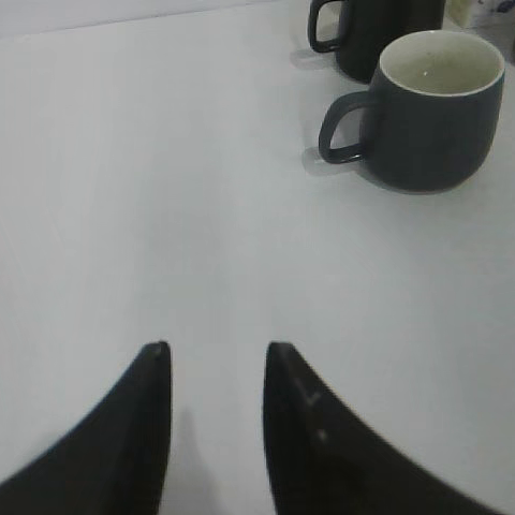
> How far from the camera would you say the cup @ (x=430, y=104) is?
Approx. 33.8 cm
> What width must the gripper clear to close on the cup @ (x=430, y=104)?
Approx. 8.5 cm
